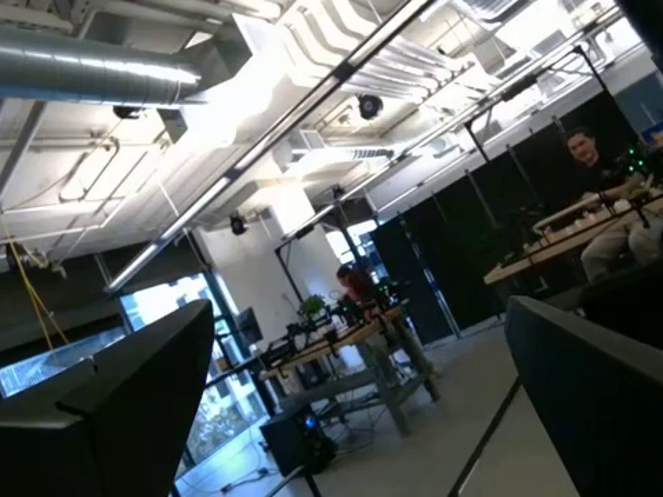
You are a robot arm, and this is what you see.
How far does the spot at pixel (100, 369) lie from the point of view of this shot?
Close to 0.07 metres.
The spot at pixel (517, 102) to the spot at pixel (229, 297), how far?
Estimated: 3.27 metres.
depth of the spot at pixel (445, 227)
I'd say 3.62 metres.
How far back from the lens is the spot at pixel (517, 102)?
Roughly 3.37 metres from the viewpoint.
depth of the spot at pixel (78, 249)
Looks like 4.74 metres.
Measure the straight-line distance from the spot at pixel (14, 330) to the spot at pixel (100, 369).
Straight line: 5.38 metres.
